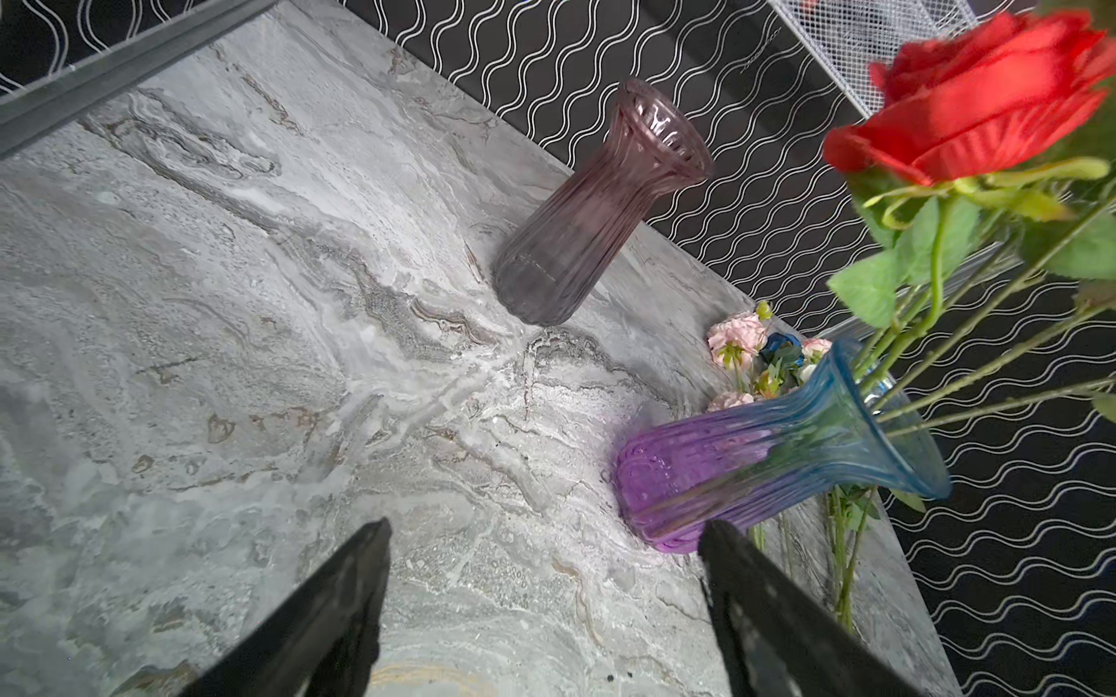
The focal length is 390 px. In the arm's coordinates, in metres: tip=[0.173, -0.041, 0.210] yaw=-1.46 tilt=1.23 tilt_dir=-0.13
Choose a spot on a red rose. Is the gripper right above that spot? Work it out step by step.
Red rose: pixel (986, 95)
Where the gripper would land: (356, 618)
Offset right in the picture ≈ 0.104 m
Offset up in the picture ≈ 0.128 m
Picture right, in the arm's axes = (cos(yaw), sin(yaw)) = (cos(-1.46), sin(-1.46)) = (0.111, -0.994)
Picture up, in the arm's axes = (-sin(yaw), cos(yaw)) = (0.994, 0.111)
Move = offset right · picture right + offset up · picture up = 0.104 · (0.111, -0.994) + 0.128 · (0.994, 0.111) = (0.139, -0.089) m
Target = tip + move = (0.173, -0.041) + (0.139, -0.089) = (0.312, -0.130) m
Length of the move = √(0.139² + (-0.089)²) = 0.165 m
Lined up (within 0.02 m)? 0.165 ≥ 0.02, so no
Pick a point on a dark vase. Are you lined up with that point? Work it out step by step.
Dark vase: pixel (653, 155)
Where the gripper would land: (356, 618)
Offset right in the picture ≈ 0.078 m
Offset up in the picture ≈ 0.239 m
Picture right, in the arm's axes = (cos(yaw), sin(yaw)) = (cos(-1.46), sin(-1.46)) = (0.111, -0.994)
Picture up, in the arm's axes = (-sin(yaw), cos(yaw)) = (0.994, 0.111)
Move = offset right · picture right + offset up · picture up = 0.078 · (0.111, -0.994) + 0.239 · (0.994, 0.111) = (0.246, -0.051) m
Target = tip + move = (0.173, -0.041) + (0.246, -0.051) = (0.419, -0.092) m
Length of the move = √(0.246² + (-0.051)²) = 0.251 m
Lined up (within 0.02 m)? 0.251 ≥ 0.02, so no
